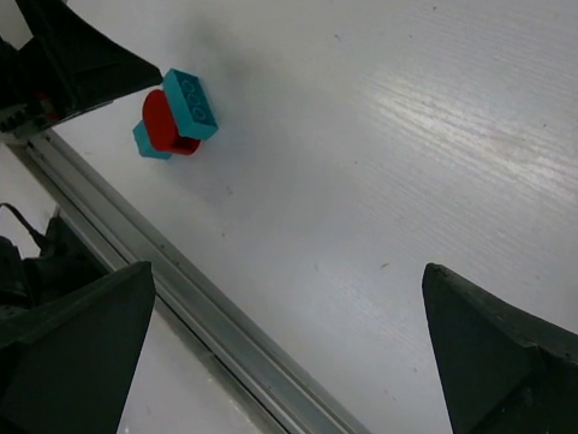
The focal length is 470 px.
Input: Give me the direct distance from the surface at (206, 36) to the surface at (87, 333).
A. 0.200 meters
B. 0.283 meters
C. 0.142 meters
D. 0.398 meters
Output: D
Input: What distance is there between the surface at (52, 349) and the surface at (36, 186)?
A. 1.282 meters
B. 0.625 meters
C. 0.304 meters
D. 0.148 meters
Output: B
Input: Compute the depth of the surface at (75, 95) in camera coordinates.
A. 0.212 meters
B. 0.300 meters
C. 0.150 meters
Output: B
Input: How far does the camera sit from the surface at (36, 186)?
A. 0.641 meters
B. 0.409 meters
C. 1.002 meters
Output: A
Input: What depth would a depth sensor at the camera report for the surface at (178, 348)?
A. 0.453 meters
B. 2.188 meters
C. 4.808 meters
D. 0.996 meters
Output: A
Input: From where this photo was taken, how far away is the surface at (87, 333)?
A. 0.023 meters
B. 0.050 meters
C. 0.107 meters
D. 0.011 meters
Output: C
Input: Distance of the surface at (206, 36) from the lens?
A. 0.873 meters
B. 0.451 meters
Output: B
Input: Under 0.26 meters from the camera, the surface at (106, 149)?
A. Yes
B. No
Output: B
